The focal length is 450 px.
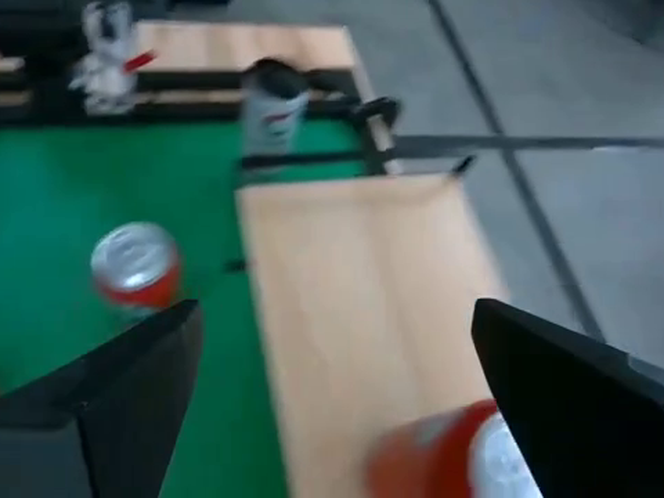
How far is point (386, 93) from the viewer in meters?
1.951

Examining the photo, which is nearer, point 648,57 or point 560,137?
point 560,137

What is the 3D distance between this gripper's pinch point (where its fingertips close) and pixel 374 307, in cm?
22.7

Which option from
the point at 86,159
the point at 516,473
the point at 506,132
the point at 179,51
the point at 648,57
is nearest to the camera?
the point at 516,473

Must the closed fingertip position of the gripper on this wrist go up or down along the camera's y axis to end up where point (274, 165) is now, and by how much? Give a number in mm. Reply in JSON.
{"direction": "up", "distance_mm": 108}

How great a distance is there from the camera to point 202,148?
0.536 m

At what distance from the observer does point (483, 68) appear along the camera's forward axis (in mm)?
2200

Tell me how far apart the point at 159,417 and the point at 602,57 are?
119.66 inches

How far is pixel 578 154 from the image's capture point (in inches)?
81.86

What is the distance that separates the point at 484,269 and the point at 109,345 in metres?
0.343

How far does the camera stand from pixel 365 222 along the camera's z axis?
1.202 feet

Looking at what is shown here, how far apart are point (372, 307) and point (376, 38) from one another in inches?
81.28

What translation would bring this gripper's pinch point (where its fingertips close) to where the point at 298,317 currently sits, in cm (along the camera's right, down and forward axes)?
(-2.8, 3.0, 20.5)

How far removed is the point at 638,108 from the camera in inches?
92.83

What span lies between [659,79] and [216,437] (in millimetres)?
3052

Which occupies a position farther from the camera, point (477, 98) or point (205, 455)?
point (477, 98)

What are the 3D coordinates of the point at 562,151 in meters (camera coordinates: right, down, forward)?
(1.029, -0.438, 2.060)

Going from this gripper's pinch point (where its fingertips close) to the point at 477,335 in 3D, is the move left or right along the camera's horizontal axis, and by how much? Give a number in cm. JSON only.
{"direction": "right", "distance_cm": 3.1}

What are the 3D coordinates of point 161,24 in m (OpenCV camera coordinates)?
(-0.243, -0.320, 0.617)

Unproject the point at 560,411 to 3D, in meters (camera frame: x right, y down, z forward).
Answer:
(0.040, 0.028, 0.080)

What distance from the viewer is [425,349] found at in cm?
33.0

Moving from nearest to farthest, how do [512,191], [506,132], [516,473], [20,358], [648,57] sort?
[516,473]
[20,358]
[512,191]
[506,132]
[648,57]

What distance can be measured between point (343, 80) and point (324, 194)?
1.058 feet

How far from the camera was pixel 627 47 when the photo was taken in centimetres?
261.5

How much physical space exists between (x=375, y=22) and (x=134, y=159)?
1.973m

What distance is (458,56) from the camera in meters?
2.198
